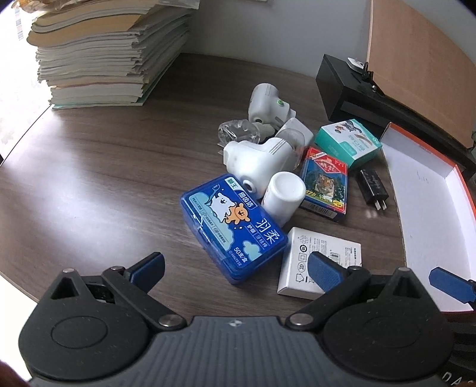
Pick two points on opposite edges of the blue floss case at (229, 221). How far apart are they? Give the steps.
Physical size ~ 8.7 cm
Opposite edges: (201, 184), (262, 265)
Apparent size = sqrt((262 - 201)**2 + (265 - 184)**2) = 101 px
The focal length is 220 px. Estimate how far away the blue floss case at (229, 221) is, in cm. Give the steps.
Depth = focal length * physical size / apparent size = 220 * 8.7 / 101 = 19.0 cm
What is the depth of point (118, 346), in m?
0.04
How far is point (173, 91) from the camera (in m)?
0.34
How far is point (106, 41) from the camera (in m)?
0.20
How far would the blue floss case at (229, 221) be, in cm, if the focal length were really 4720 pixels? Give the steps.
Depth = focal length * physical size / apparent size = 4720 * 8.7 / 101 = 406.6 cm
